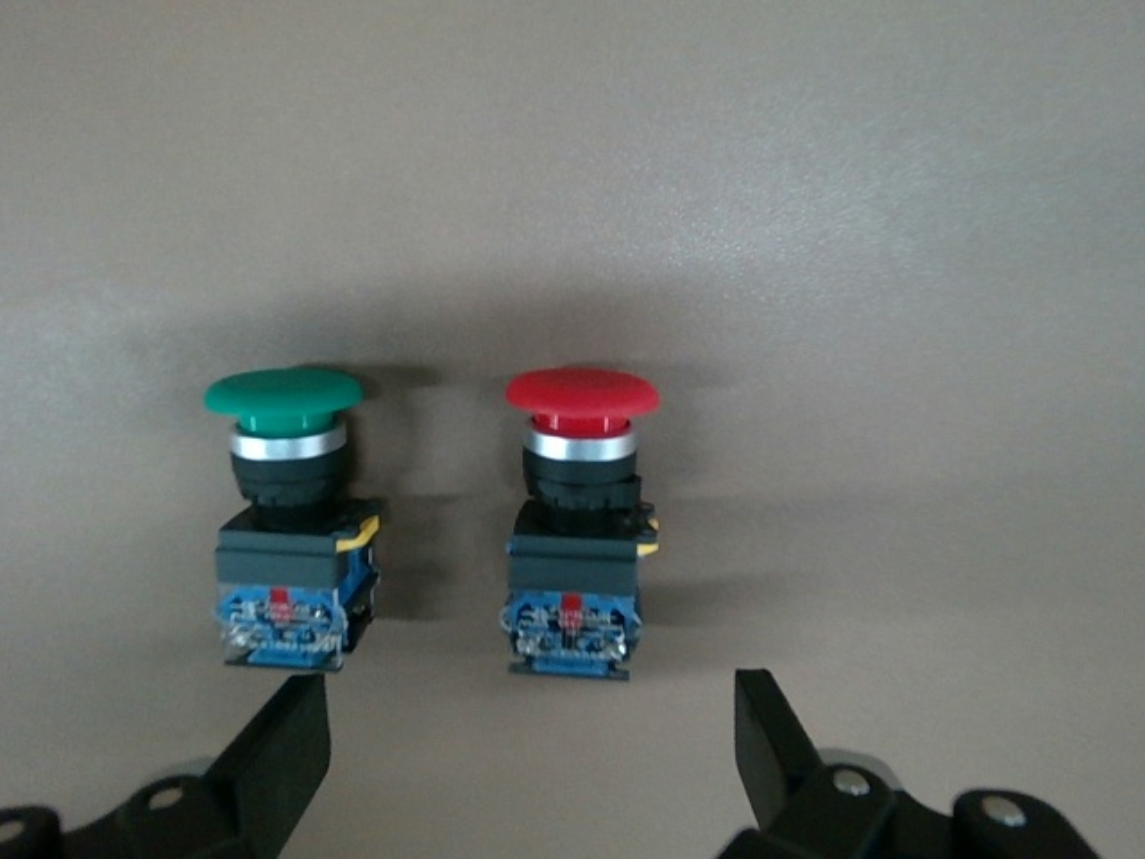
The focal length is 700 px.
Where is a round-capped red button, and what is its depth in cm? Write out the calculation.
Location: (575, 401)
Opposite edges: (508, 402), (657, 402)
Size in the image = 657 - 508 = 149 px
True size ≈ 3.8 cm
Distance from the camera = focal length · true size / size in the image = 700 · 3.8 / 149 = 17.9 cm
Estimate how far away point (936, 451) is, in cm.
19.4
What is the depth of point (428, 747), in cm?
22.2
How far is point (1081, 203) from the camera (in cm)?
17.9
